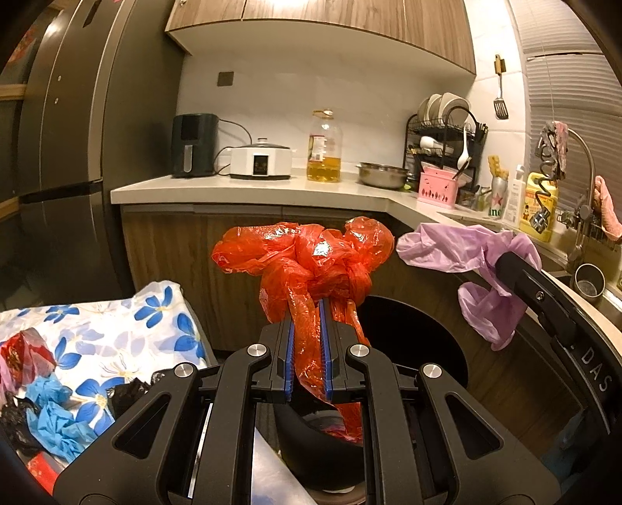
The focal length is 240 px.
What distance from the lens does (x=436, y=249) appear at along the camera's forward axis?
0.407ft

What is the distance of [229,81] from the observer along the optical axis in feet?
3.262

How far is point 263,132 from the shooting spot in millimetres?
1118

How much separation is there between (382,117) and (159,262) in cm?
131.0

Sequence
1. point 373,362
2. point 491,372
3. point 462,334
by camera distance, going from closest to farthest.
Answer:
point 373,362 < point 491,372 < point 462,334

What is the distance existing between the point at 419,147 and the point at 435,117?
0.700 ft

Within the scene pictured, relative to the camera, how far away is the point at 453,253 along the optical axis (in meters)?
0.117

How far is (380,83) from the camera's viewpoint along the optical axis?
1.064 metres

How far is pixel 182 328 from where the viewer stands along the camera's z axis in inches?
12.38

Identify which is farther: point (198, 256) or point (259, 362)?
point (198, 256)

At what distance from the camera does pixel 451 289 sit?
0.429m

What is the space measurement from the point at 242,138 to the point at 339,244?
1.181 meters

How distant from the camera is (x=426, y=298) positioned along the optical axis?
52.1 centimetres

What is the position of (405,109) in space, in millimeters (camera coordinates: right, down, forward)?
(569, -806, 1133)

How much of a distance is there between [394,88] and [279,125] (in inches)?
28.03

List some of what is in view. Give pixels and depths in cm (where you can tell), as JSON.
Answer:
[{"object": "crumpled red plastic bag", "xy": [307, 256], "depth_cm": 12.3}, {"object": "pink bag", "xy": [467, 253], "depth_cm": 11.1}, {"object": "fridge", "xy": [58, 155]}, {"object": "blue-flowered cloth", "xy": [128, 330], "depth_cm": 28.8}, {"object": "round black trash bin", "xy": [420, 338], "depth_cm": 28.4}]

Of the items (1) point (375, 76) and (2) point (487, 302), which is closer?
(2) point (487, 302)

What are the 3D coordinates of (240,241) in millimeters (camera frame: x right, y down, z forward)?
(-39, -4, 132)
